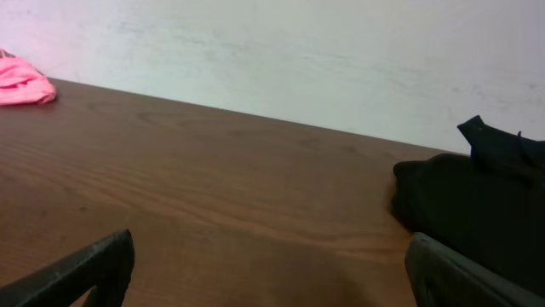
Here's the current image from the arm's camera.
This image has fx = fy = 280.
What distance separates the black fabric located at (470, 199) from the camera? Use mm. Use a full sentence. As far as I can tell, the black fabric located at (470, 199) is 288 millimetres from the camera.
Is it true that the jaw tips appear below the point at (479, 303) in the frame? No.
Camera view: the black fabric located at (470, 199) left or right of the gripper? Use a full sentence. To center on the black fabric located at (470, 199), the arm must translate right.
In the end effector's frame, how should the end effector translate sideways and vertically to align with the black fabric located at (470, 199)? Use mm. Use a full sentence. The gripper should go 210 millimetres to the right and 94 millimetres down.
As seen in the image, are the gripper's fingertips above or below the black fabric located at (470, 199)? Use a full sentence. The gripper's fingertips appear below the black fabric located at (470, 199) in the image.
